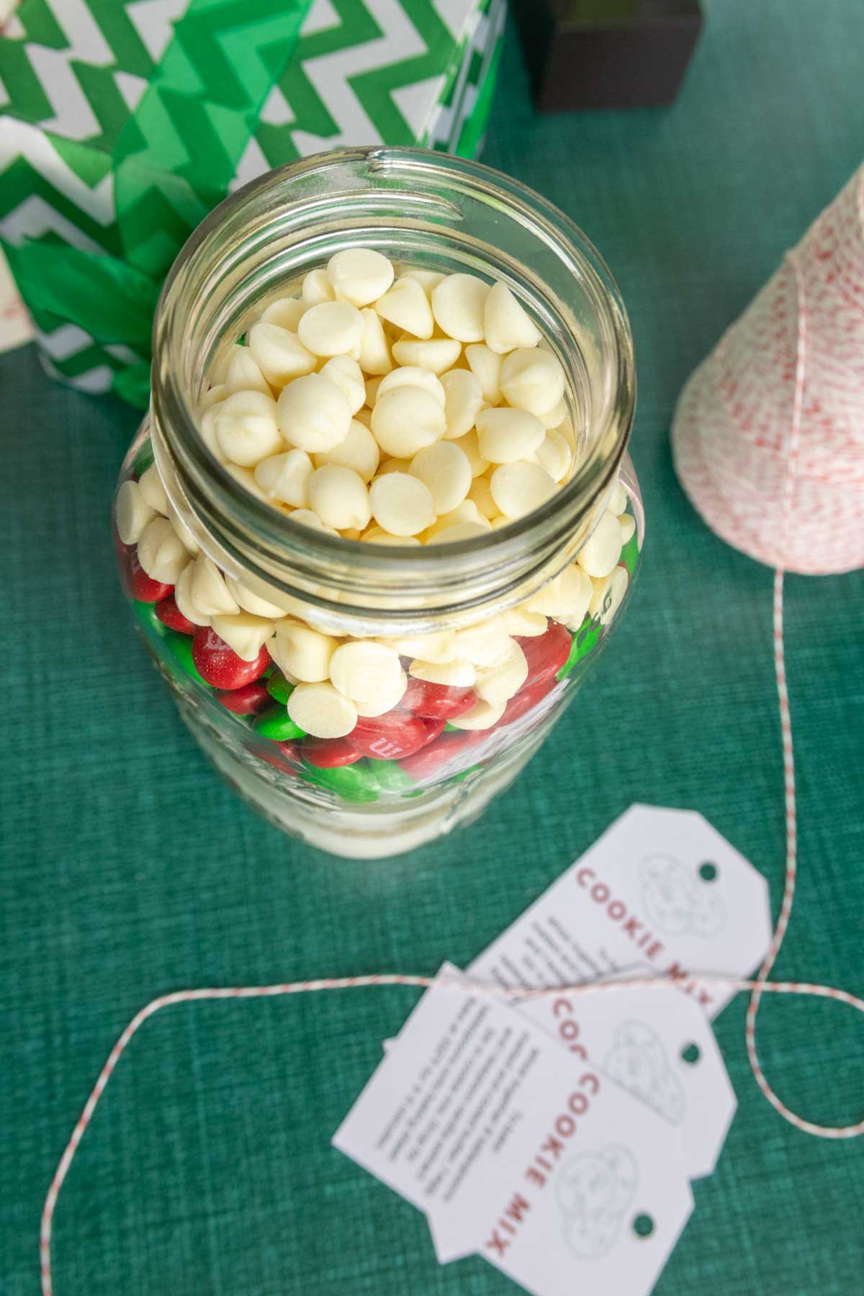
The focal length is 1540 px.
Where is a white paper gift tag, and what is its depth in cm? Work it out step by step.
Location: (644, 911)
Endpoints: (483, 955), (766, 885)
Apparent span = sqrt((766 - 483)**2 + (955 - 885)**2) = 292 px
Physical span ~ 6.5 cm
Distance from the camera = focal length * physical span / apparent span = 1540 * 6.5 / 292 = 34.3 cm
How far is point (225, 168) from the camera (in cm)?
31.5
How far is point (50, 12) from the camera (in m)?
0.32
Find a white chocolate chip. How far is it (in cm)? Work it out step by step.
Location: (248, 428)
Endpoints: (245, 392), (249, 466)
Apparent span = sqrt((249 - 245)**2 + (466 - 392)**2) = 74 px
Physical span ~ 1.2 cm
Distance from the camera = focal length * physical span / apparent span = 1540 * 1.2 / 74 = 25.0 cm
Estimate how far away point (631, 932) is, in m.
0.34
